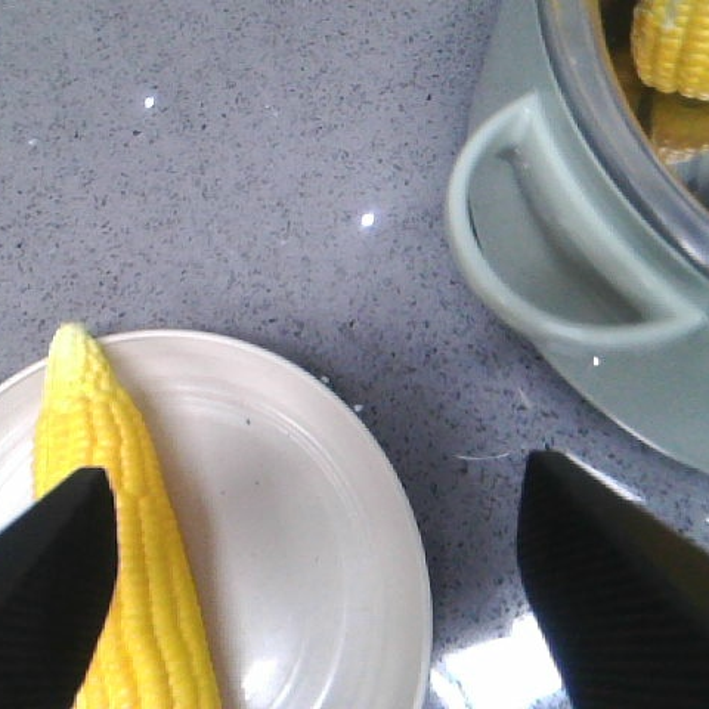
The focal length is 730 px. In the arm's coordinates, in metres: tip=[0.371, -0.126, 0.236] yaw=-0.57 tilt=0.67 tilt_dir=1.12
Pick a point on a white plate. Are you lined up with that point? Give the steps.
White plate: pixel (306, 547)
Where the gripper would land if it went straight down: (349, 520)
Error right in the picture ≈ -0.016 m
Error up in the picture ≈ -0.009 m
Picture right, in the arm's axes = (cos(yaw), sin(yaw)) = (cos(-0.57), sin(-0.57)) = (0.842, -0.540)
Picture up, in the arm's axes = (-sin(yaw), cos(yaw)) = (0.540, 0.842)
Move = error right * picture right + error up * picture up = -0.016 * (0.842, -0.540) + (-0.009) * (0.540, 0.842) = (-0.018, 0.001) m
Goal = tip + move = (0.371, -0.126) + (-0.018, 0.001) = (0.353, -0.125) m
Distance to move = sqrt((-0.018)^2 + 0.001^2) = 0.018 m
Lined up (within 0.02 m)? 0.018 < 0.02, so yes
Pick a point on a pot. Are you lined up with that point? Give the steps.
Pot: pixel (666, 309)
Where the gripper would land if it went straight down: (349, 520)
Error right in the picture ≈ 0.078 m
Error up in the picture ≈ 0.047 m
Picture right, in the arm's axes = (cos(yaw), sin(yaw)) = (cos(-0.57), sin(-0.57)) = (0.842, -0.540)
Picture up, in the arm's axes = (-sin(yaw), cos(yaw)) = (0.540, 0.842)
Move = error right * picture right + error up * picture up = 0.078 * (0.842, -0.540) + 0.047 * (0.540, 0.842) = (0.091, -0.003) m
Goal = tip + move = (0.371, -0.126) + (0.091, -0.003) = (0.462, -0.129) m
Distance to move = sqrt(0.091^2 + (-0.003)^2) = 0.091 m
Lined up (within 0.02 m)? 0.091 >= 0.02, so no
